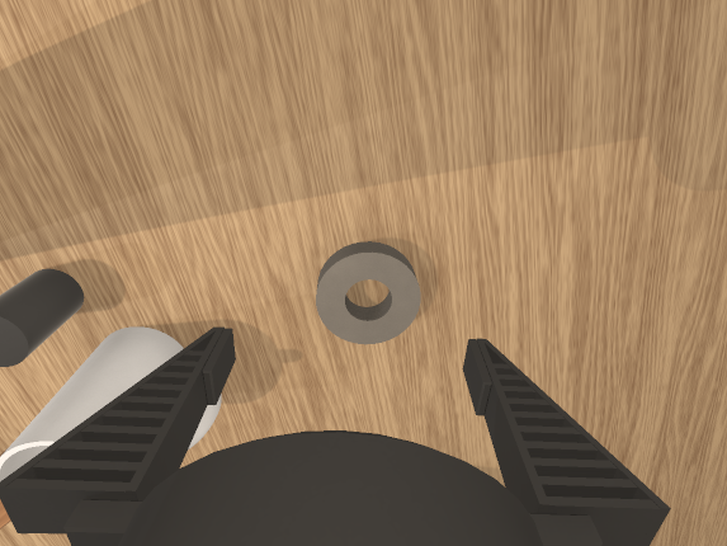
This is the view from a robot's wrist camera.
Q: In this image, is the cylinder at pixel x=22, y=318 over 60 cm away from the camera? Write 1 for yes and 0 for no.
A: 0
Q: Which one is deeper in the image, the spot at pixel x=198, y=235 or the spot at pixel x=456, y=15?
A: Of the spot at pixel x=456, y=15 and the spot at pixel x=198, y=235, the camera is farther from the spot at pixel x=198, y=235.
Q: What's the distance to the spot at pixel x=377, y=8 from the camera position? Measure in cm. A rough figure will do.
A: From where the picture was taken, the spot at pixel x=377, y=8 is about 23 cm away.
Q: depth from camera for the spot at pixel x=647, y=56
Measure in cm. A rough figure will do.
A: The range from the camera to the spot at pixel x=647, y=56 is 25 cm.
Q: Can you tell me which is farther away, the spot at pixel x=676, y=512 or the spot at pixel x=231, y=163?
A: From the camera's viewpoint, the farther of the spot at pixel x=676, y=512 and the spot at pixel x=231, y=163 is the spot at pixel x=676, y=512.
